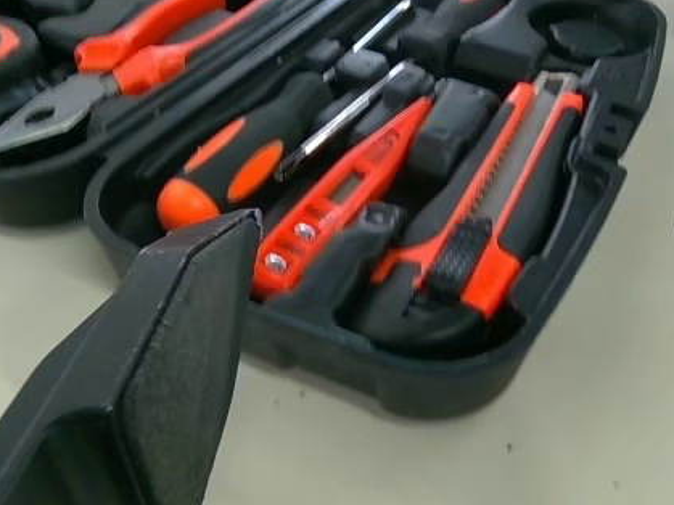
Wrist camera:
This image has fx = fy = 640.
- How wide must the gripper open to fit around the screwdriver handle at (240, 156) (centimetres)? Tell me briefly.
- Looks like 2.3 cm.
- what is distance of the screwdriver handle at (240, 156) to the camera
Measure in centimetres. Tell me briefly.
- Estimated at 21.0 cm.
